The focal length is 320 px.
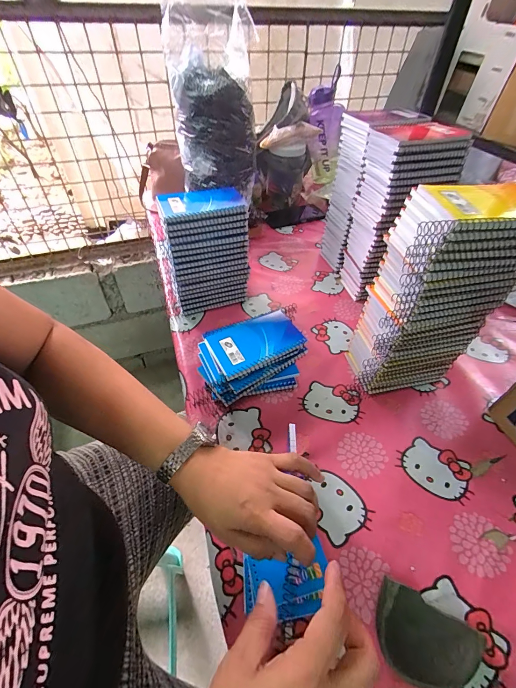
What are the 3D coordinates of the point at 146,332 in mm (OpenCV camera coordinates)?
(-441, -47, 1268)

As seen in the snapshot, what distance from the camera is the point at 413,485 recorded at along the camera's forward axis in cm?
41.3

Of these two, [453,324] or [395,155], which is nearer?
[453,324]

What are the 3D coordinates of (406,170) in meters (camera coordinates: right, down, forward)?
(0.225, -0.263, 0.486)

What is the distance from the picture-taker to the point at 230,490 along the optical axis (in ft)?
0.928

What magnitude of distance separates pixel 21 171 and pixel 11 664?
103.1 centimetres

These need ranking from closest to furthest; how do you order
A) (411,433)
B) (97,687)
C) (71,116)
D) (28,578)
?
1. (28,578)
2. (97,687)
3. (411,433)
4. (71,116)

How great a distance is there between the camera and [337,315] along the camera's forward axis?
624 millimetres

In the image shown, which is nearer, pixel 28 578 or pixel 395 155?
pixel 28 578

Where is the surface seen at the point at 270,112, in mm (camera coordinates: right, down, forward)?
(38, -690, 953)

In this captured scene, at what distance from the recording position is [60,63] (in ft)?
3.066

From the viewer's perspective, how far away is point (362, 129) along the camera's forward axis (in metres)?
0.533

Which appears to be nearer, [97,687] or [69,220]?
[97,687]

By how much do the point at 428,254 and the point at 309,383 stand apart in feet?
0.845

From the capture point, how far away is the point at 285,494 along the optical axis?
0.947ft

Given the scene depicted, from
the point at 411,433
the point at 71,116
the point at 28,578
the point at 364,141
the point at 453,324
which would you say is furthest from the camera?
the point at 71,116

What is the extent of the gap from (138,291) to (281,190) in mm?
594

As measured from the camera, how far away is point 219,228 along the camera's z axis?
0.511m

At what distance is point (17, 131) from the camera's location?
2.549 ft

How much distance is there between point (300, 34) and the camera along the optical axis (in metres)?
0.816

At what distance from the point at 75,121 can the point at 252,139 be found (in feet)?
1.545

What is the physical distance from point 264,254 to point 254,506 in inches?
23.69

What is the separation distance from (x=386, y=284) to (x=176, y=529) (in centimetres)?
46.2
